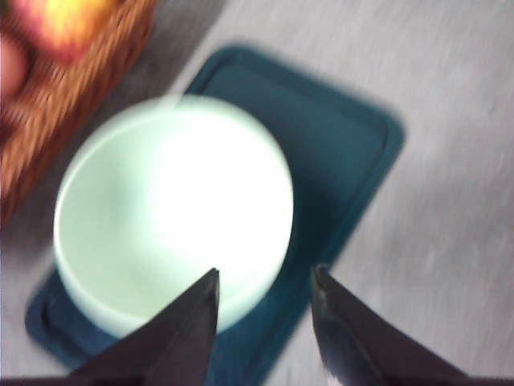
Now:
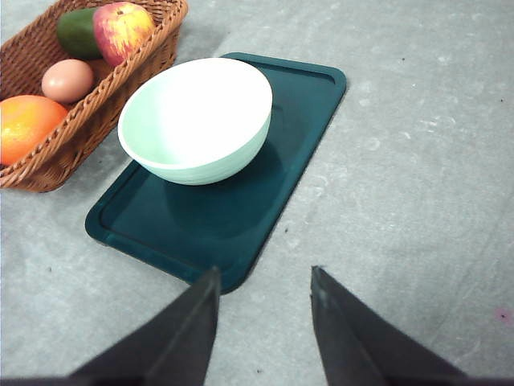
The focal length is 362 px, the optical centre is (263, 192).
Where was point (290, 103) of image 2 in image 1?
[316, 162]
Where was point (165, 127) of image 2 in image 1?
[132, 199]
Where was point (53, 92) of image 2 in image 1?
out of view
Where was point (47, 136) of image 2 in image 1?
out of view
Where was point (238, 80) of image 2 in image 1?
[245, 156]
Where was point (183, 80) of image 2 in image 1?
[160, 136]
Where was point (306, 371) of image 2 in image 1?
out of view
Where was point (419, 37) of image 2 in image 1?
out of view
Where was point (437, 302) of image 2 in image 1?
out of view
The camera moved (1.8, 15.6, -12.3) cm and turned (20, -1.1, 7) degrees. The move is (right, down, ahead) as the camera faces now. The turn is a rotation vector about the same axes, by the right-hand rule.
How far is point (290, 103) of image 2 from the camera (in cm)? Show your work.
In image 1: (316, 162)
Lens distortion: small
With the camera's turn undone = (316, 162) rotated by (-20, 1.1, -7) degrees = (329, 283)
Shift in y = 283 − 103 = 180 px
Pixels from centre = 283 − 192 = 91 px
Depth = (focal length × move down − pixels from centre × move ahead) ÷ shift = (362 × 15.6 − 91 × (-12.3)) ÷ 180 = (5647.2 − (-1119.3)) ÷ 180 = 6766.5 ÷ 180 = 37.6 cm
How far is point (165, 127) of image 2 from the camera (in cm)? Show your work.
In image 1: (132, 199)
Lens distortion: small
With the camera's turn undone = (132, 199) rotated by (-20, 1.1, -7) degrees = (140, 348)
Shift in y = 348 − 127 = 221 px
Pixels from centre = 348 − 192 = 156 px
Depth = (focal length × move down − pixels from centre × move ahead) ÷ shift = (362 × 15.6 − 156 × (-12.3)) ÷ 221 = (5647.2 − (-1918.8)) ÷ 221 = 7566 ÷ 221 = 34.2 cm
